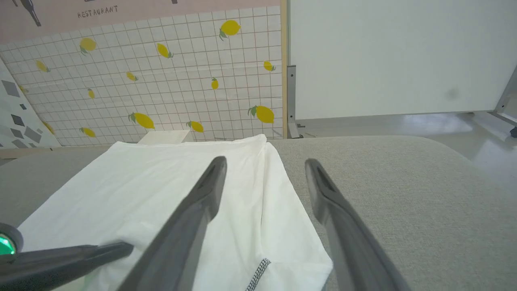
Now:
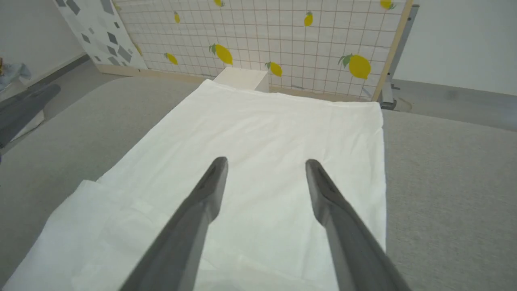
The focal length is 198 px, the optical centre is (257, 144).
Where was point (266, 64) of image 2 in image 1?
[187, 123]
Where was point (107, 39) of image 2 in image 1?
[11, 122]
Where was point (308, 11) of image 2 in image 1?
[213, 78]
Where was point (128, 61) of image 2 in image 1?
[37, 142]
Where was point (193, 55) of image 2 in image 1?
[112, 125]
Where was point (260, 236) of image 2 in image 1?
hidden
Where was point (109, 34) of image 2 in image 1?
[13, 116]
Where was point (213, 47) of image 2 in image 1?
[132, 115]
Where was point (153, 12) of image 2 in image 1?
[64, 91]
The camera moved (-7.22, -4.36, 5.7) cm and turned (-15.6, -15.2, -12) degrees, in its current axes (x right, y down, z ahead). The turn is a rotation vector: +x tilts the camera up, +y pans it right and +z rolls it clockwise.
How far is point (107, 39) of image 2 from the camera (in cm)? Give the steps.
Same point in image 1: (11, 122)
Lens distortion: too large to triangulate
Depth ~ 116.7 cm
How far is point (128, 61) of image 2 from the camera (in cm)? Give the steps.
Same point in image 1: (37, 142)
Lens distortion: too large to triangulate
Depth ~ 124.6 cm
